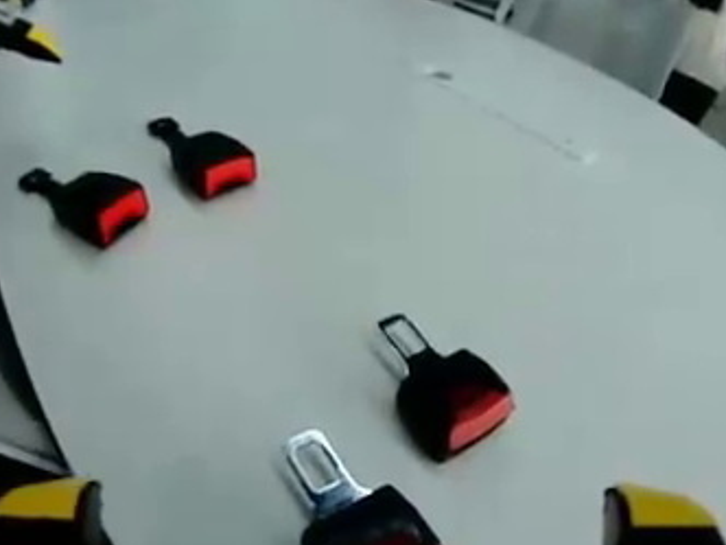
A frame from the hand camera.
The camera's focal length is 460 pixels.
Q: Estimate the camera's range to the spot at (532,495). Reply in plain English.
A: The distance from the camera to the spot at (532,495) is 21 centimetres.
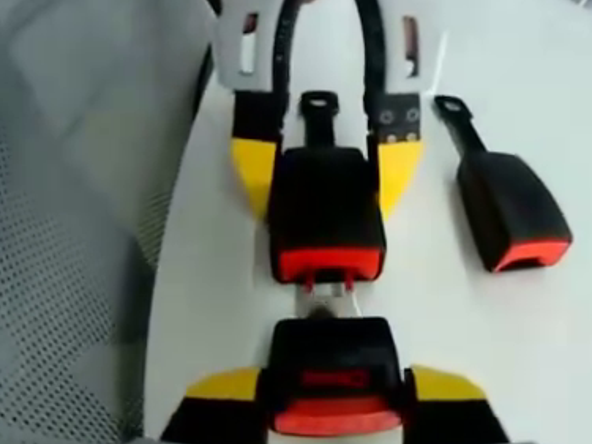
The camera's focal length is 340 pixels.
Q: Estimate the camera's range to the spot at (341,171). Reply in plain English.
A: The distance from the camera to the spot at (341,171) is 16 centimetres.
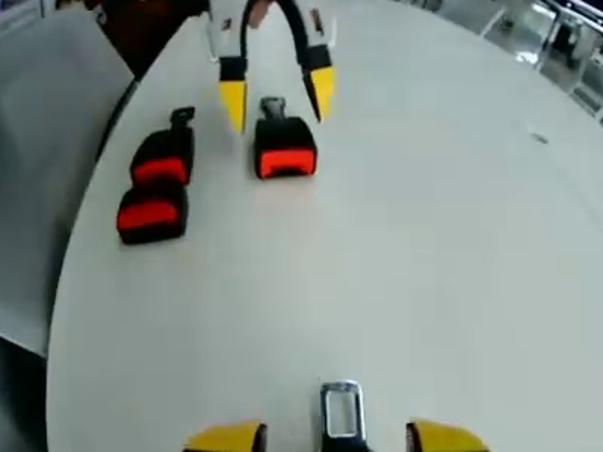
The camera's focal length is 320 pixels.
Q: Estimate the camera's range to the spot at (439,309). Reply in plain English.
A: The distance from the camera to the spot at (439,309) is 19 centimetres.
